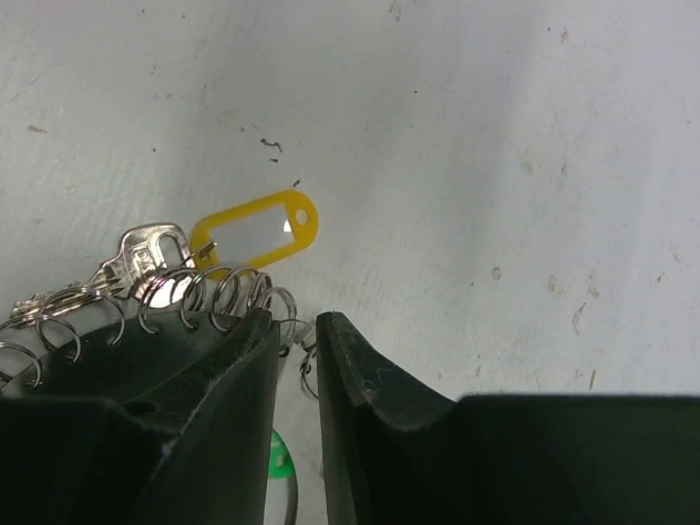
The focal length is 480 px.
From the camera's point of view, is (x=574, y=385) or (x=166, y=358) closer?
(x=166, y=358)

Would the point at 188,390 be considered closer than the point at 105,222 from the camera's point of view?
Yes

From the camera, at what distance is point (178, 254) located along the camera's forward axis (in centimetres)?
14.7

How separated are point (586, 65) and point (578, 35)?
0.02 meters

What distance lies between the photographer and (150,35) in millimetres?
141

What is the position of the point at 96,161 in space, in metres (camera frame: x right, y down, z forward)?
(-0.073, -0.029, 0.133)

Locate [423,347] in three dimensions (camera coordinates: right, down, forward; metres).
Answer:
(0.031, 0.037, 0.212)

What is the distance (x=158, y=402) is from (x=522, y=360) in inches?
8.49

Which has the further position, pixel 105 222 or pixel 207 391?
pixel 105 222

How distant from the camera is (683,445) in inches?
1.33

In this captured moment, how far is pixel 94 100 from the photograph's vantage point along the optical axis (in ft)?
0.43

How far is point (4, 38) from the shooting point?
0.12 meters

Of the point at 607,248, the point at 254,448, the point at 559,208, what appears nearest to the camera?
the point at 254,448

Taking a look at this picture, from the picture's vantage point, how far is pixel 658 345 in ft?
1.12

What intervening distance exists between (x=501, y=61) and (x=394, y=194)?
0.10 m

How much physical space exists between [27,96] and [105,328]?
67 millimetres

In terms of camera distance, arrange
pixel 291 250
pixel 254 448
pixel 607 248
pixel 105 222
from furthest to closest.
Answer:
pixel 607 248
pixel 291 250
pixel 105 222
pixel 254 448

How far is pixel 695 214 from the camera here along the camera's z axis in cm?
36.9

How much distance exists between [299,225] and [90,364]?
0.270ft

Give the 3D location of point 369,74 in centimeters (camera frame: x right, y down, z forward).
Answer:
(0.7, -7.4, 19.0)

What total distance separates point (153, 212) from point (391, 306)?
10.2 centimetres

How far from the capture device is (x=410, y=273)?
0.677ft

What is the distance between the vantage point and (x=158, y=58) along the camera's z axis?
0.14 m
